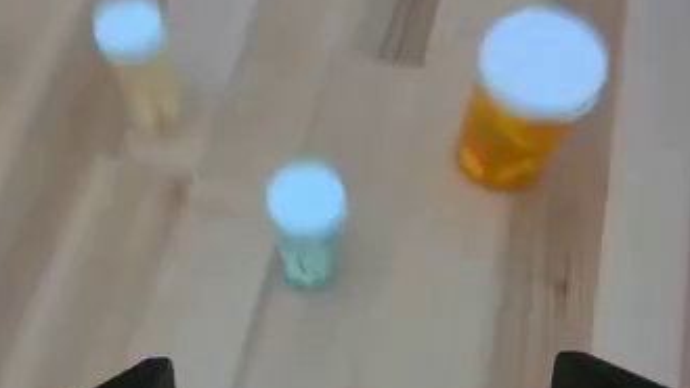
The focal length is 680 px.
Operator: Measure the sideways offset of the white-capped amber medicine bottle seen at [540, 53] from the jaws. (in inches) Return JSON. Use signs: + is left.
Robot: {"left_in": -3.0}
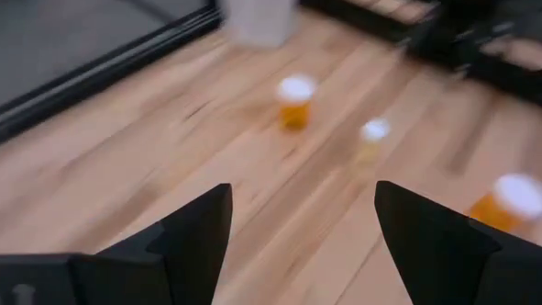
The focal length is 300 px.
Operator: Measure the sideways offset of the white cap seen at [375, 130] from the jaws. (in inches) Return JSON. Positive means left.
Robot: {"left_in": -4.1}
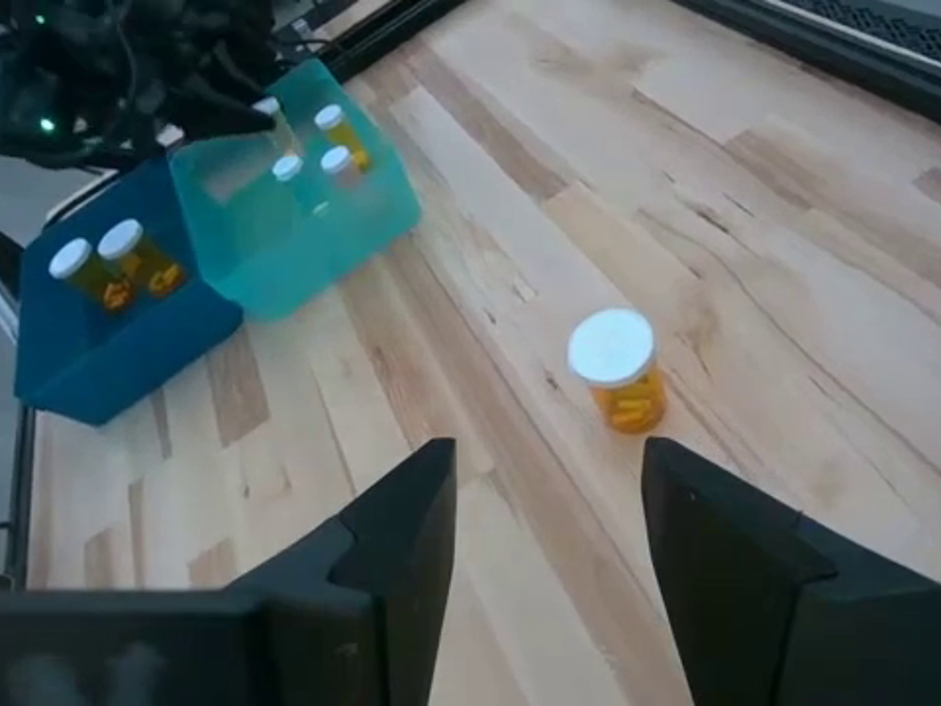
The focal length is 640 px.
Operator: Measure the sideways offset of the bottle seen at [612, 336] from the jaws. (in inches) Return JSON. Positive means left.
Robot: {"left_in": -2.2}
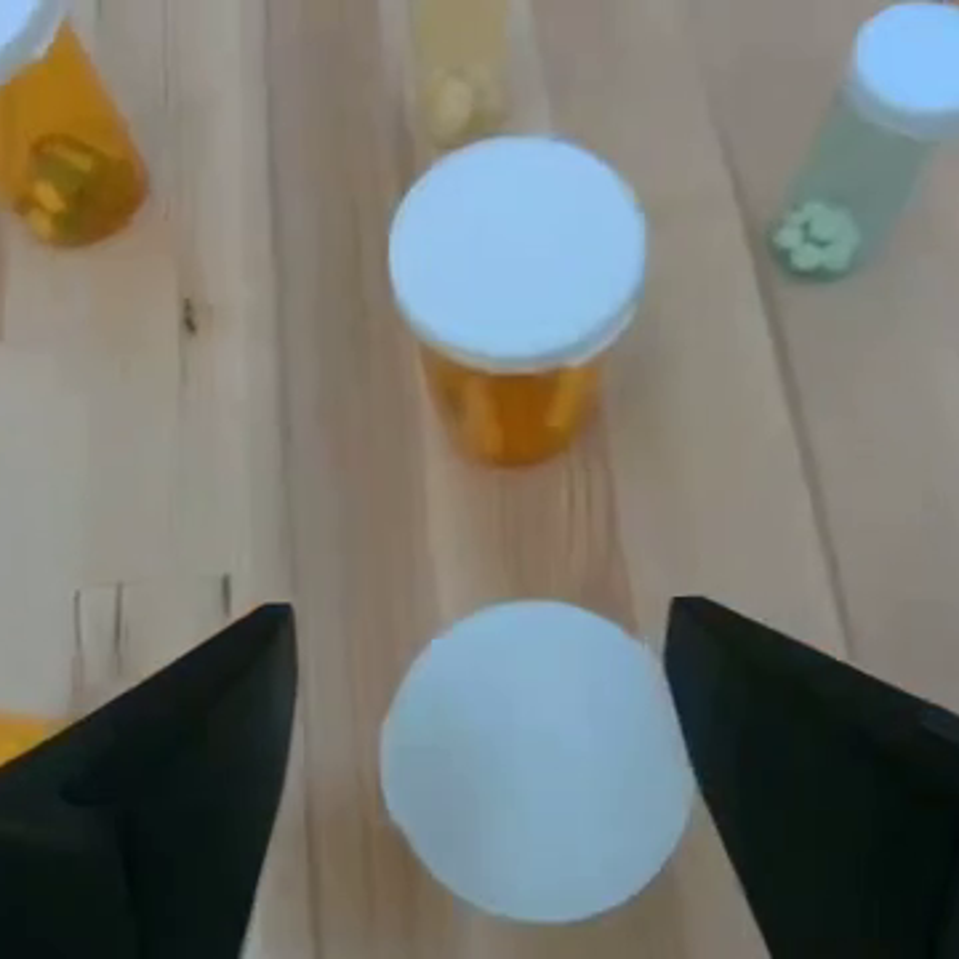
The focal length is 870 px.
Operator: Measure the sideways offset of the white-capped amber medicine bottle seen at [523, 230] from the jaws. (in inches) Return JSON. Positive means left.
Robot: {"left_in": -0.5}
